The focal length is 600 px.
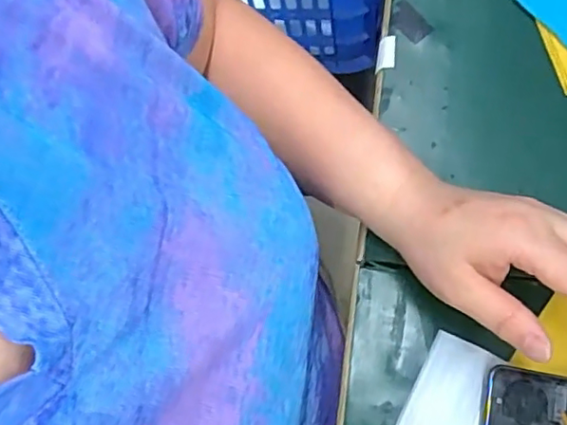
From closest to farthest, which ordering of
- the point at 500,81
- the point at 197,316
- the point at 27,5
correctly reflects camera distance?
the point at 27,5, the point at 197,316, the point at 500,81

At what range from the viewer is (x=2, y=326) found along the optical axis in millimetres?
193

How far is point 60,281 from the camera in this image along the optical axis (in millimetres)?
209

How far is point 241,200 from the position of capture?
0.275 meters

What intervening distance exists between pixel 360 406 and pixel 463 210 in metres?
0.139

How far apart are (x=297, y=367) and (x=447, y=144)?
0.205m

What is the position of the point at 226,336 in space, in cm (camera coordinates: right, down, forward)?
(-2.3, 5.3, 26.2)

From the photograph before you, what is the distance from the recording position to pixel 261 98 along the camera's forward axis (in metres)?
0.379

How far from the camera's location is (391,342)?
0.374m

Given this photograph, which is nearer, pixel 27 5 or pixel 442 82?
pixel 27 5

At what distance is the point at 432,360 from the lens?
0.364 metres

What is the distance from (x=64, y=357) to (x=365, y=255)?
0.231 m

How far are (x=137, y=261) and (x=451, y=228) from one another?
16.9 centimetres

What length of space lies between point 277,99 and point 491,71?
169 mm

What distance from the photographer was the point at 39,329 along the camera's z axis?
0.199 metres

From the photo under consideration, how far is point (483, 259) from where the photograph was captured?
0.304 metres

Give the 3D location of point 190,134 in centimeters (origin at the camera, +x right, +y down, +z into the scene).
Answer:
(-3.8, -3.3, 25.9)

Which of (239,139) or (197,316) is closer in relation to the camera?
(197,316)

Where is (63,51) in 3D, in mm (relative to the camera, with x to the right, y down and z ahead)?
(-76, -57, 219)

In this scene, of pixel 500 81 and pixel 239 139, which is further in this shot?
pixel 500 81

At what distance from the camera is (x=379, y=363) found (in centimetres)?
37.2

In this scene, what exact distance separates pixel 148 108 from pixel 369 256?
20.2 cm

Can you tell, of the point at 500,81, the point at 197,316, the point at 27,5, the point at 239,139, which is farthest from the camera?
the point at 500,81
